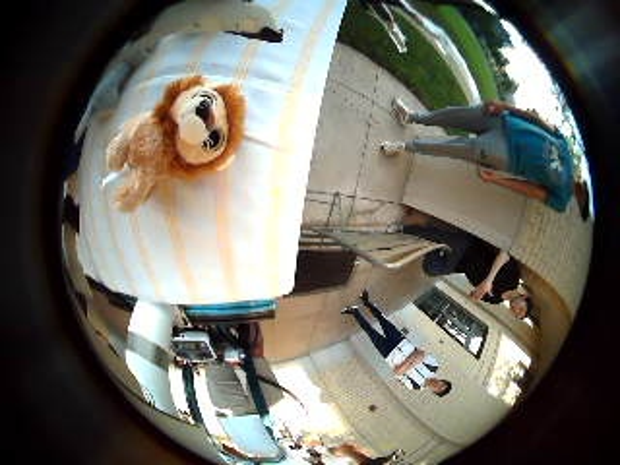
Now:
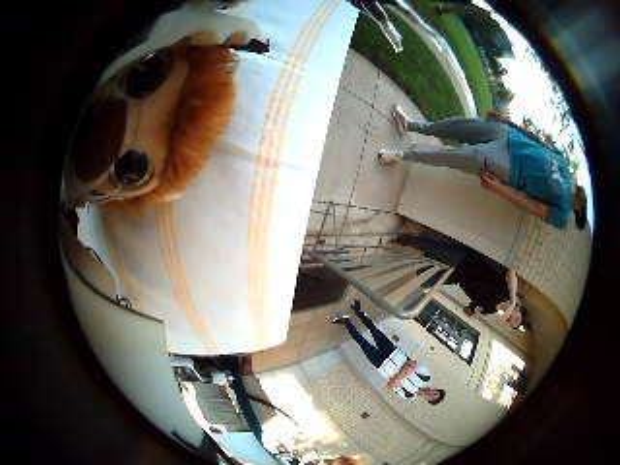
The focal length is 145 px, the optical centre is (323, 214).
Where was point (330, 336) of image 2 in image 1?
[339, 327]
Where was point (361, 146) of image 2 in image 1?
[363, 139]
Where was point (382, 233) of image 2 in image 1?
[388, 223]
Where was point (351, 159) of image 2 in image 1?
[354, 152]
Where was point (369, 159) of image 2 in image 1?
[371, 152]
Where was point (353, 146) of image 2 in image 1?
[356, 139]
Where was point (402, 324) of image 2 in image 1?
[411, 317]
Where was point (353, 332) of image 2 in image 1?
[362, 321]
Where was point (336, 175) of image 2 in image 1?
[340, 167]
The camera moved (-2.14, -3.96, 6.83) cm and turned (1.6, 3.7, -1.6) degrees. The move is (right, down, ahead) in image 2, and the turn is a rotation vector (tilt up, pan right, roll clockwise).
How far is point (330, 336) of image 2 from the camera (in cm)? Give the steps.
Same point in image 1: (339, 327)
Lens distortion: too large to triangulate
Depth by eye ≈ 188.7 cm
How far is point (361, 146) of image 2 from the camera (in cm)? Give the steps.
Same point in image 1: (363, 139)
Lens distortion: too large to triangulate
Depth by eye ≈ 100.1 cm
